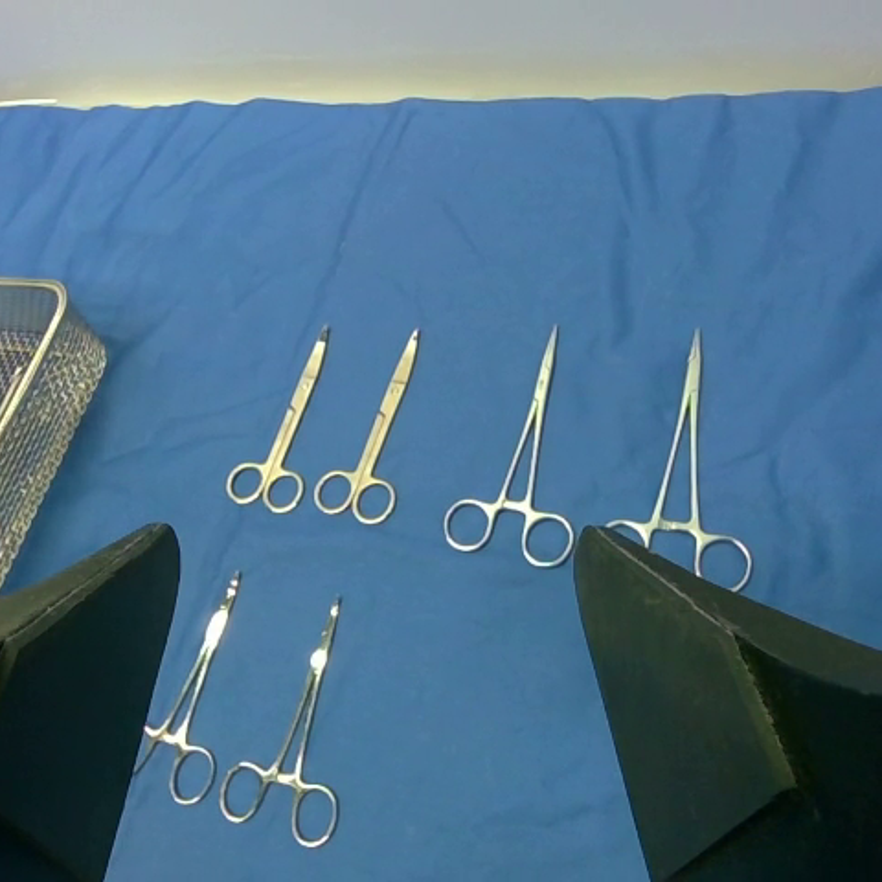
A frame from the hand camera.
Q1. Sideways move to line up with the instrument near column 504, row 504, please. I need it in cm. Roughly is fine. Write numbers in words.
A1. right eight centimetres

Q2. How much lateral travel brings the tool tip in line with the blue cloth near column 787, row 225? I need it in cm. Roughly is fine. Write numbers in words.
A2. right twenty-six centimetres

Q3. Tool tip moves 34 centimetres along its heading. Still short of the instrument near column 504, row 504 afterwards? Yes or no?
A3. no

